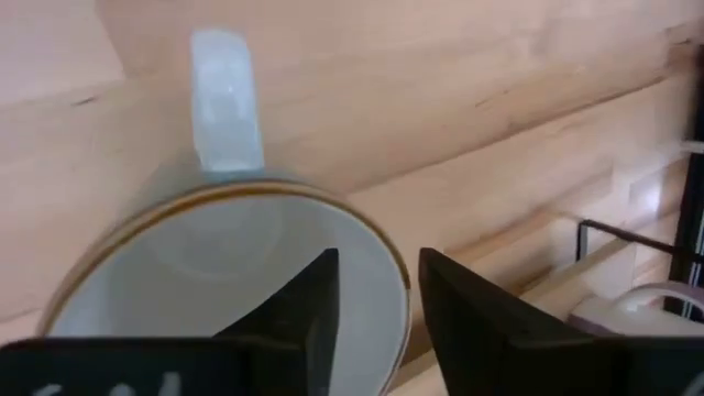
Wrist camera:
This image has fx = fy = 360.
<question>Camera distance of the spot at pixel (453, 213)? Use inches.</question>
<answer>10.5 inches.</answer>
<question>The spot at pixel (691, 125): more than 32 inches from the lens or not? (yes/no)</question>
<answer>No.</answer>
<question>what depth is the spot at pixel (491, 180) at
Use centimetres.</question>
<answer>27.4 centimetres.</answer>
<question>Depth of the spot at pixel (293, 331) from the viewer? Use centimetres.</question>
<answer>6.0 centimetres.</answer>
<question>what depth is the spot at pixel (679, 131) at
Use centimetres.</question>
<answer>36.6 centimetres.</answer>
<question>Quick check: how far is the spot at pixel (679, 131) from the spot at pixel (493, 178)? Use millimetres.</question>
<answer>252 millimetres.</answer>
